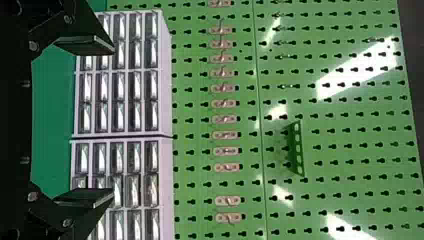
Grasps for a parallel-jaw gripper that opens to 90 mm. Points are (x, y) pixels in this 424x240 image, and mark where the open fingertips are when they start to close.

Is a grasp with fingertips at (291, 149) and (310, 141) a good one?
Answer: Yes

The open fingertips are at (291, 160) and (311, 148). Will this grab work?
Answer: Yes

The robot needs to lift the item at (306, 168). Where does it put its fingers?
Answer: [[289, 139], [311, 144]]

